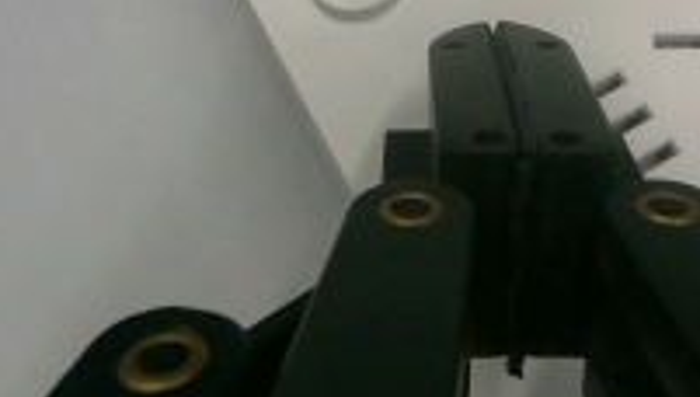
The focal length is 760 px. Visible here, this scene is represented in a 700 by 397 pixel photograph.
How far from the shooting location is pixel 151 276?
14.1 cm

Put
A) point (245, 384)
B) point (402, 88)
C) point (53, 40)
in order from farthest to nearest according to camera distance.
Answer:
point (53, 40), point (402, 88), point (245, 384)

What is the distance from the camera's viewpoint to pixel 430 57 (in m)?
0.095

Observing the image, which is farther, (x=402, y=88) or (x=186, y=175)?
(x=186, y=175)

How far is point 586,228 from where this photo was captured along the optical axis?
0.262 feet

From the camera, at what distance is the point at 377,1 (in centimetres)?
11.4

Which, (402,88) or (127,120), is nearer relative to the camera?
(402,88)

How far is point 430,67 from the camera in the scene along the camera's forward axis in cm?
9.3

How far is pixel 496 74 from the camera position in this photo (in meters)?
0.090

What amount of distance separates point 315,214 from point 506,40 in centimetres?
5.5

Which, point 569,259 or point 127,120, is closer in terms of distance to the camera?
point 569,259

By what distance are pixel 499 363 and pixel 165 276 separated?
0.238ft

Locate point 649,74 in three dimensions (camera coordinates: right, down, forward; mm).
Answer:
(44, -18, 105)

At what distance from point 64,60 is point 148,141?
0.027m

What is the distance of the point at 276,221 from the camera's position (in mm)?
140

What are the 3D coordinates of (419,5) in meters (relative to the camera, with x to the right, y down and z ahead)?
(0.011, -0.030, 0.115)

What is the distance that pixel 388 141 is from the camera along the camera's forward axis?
94 millimetres

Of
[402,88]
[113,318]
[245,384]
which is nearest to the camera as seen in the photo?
[245,384]

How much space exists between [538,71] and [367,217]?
31 mm

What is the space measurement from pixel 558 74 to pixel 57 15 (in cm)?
11.6

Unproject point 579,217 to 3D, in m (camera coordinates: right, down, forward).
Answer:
(0.025, 0.002, 0.079)

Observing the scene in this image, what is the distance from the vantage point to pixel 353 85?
11.3cm

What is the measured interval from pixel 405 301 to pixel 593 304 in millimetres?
29
